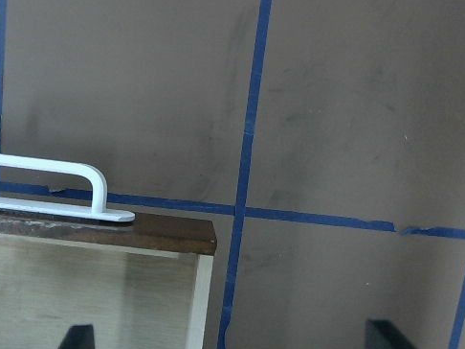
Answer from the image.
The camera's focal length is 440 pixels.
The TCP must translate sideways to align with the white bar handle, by 7.6cm left.
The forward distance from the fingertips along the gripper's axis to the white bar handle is 13.3cm.
